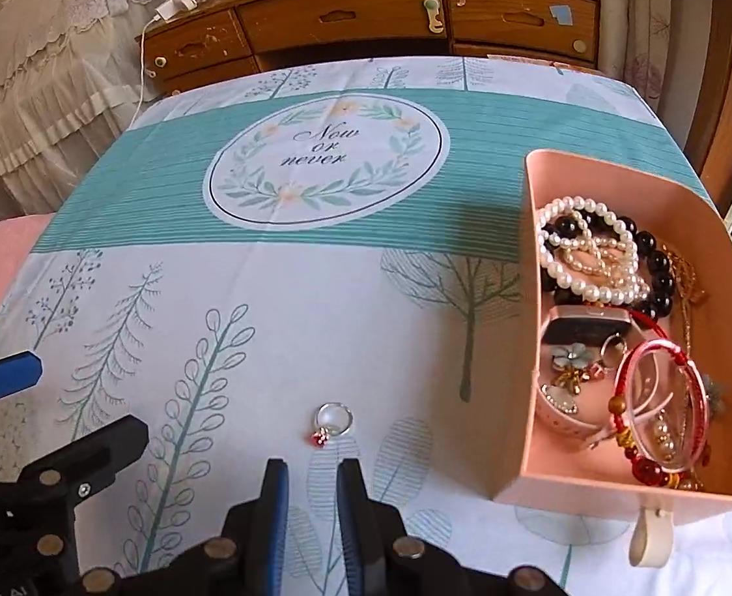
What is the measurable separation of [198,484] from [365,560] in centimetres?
12.5

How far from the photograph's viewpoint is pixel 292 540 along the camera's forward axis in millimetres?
141

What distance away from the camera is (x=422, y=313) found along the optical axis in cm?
20.0

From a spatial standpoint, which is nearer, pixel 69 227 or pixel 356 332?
pixel 356 332

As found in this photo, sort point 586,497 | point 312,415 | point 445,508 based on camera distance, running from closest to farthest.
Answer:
point 586,497, point 445,508, point 312,415

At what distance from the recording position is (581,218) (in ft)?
0.67

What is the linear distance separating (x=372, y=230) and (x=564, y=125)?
217 millimetres

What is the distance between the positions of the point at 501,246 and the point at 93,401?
0.26 metres

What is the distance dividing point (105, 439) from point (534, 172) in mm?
240

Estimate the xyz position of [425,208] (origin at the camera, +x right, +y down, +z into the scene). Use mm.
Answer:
(38, -57, 248)

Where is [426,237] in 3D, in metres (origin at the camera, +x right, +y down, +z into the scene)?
(0.036, -0.036, 0.232)

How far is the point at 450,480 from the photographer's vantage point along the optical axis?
14.9 cm

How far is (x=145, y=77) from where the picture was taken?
997 mm

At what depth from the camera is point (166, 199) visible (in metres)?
0.31

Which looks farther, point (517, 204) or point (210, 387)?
point (517, 204)

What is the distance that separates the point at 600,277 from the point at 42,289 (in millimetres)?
436

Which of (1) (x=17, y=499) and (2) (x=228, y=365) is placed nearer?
(1) (x=17, y=499)

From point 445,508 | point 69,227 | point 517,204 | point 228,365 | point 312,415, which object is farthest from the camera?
point 69,227

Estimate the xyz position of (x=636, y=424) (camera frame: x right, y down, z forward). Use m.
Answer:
(0.116, 0.045, 0.133)

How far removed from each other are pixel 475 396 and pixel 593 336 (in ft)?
0.21

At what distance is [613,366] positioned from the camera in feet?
0.53

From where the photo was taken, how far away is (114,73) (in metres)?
0.91

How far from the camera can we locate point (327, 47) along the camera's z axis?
86.6cm
